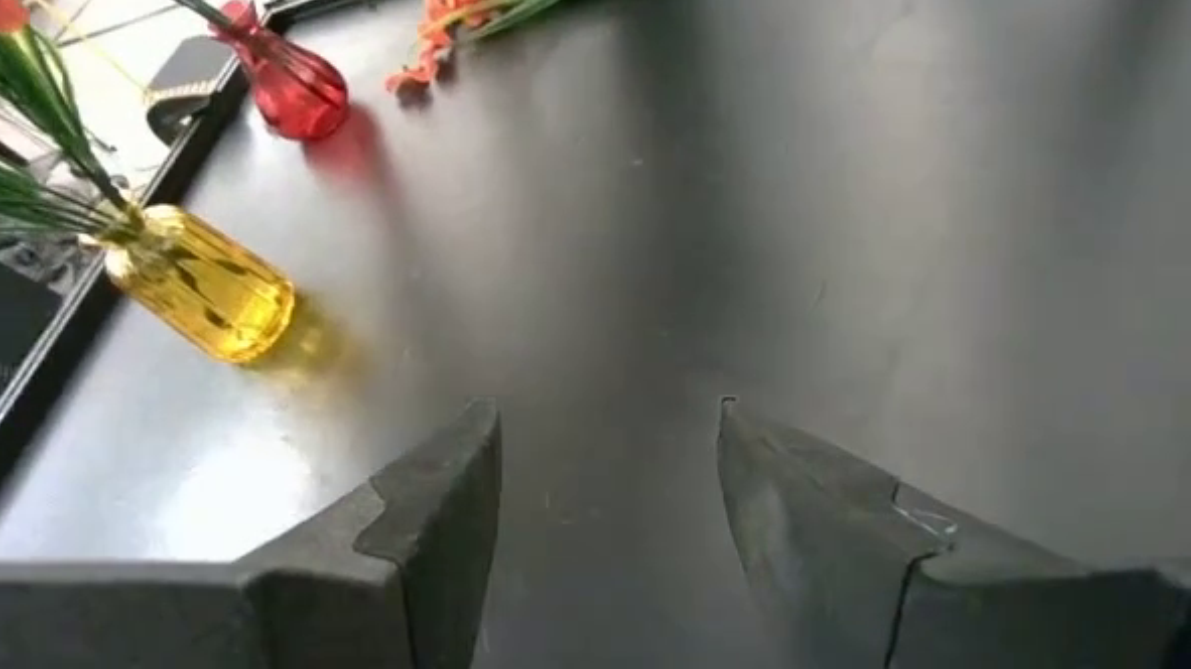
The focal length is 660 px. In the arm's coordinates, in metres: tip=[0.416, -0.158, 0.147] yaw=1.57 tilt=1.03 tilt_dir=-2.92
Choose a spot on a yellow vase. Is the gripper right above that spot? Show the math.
Yellow vase: at (180, 266)
Where the gripper would land: (737, 612)
Gap right in the image ≈ -0.260 m
Gap up in the image ≈ 0.183 m
Image right, in the arm's axes = (cos(yaw), sin(yaw)) = (cos(1.57), sin(1.57)) = (0.001, 1.000)
Image up, in the arm's axes = (-sin(yaw), cos(yaw)) = (-1.000, 0.001)
Move = gap right × image right + gap up × image up = -0.260 × (0.001, 1.000) + 0.183 × (-1.000, 0.001) = (-0.183, -0.260) m
Target = tip + move = (0.416, -0.158) + (-0.183, -0.260) = (0.233, -0.418) m
Distance to move = √((-0.183)² + (-0.260)²) = 0.318 m
Lined up (within 0.02 m)? 0.318 ≥ 0.02, so no
